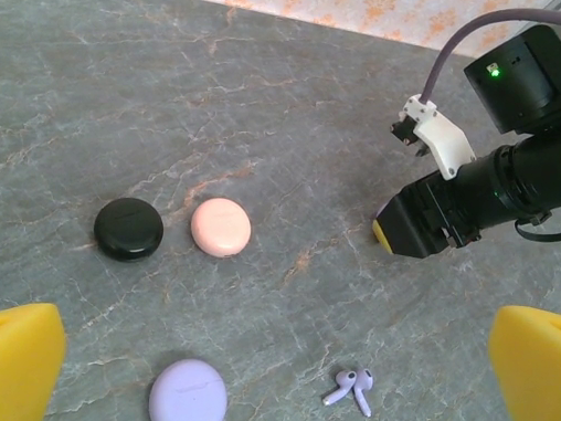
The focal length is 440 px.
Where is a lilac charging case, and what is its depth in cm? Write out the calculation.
Pixel: (189, 393)
Opposite edges: (150, 394), (226, 394)
Apparent span = 226 - 150 = 76 px
Actual span ≈ 4.8 cm
Depth = focal length * actual span / apparent span = 440 * 4.8 / 76 = 27.8 cm
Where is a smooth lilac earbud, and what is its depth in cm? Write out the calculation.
Pixel: (346, 379)
Opposite edges: (332, 403), (350, 370)
Apparent span = sqrt((350 - 332)^2 + (403 - 370)^2) = 38 px
Actual span ≈ 2.7 cm
Depth = focal length * actual span / apparent span = 440 * 2.7 / 38 = 31.3 cm
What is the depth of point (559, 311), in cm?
49.8
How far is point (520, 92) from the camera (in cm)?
30.0
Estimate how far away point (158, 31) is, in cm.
46.8
